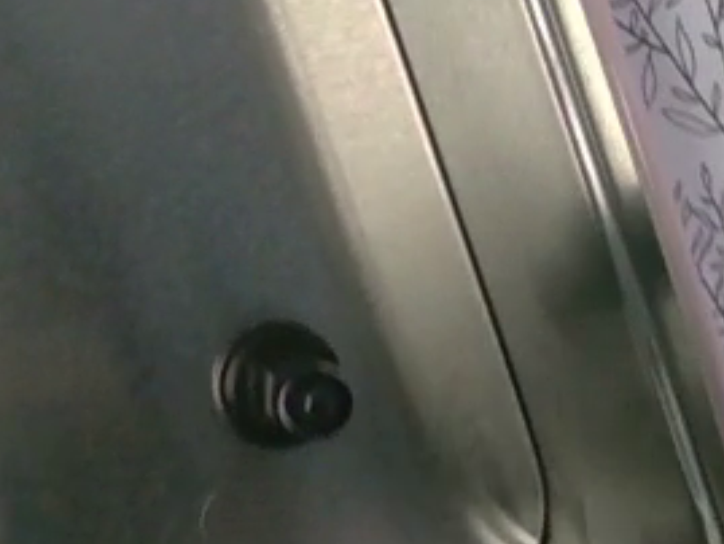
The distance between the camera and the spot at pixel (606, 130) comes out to 16.6 cm.
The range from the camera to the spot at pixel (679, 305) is 17.0 cm.
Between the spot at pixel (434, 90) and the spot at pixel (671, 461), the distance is 6.3 cm.
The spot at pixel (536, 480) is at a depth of 16.5 cm.
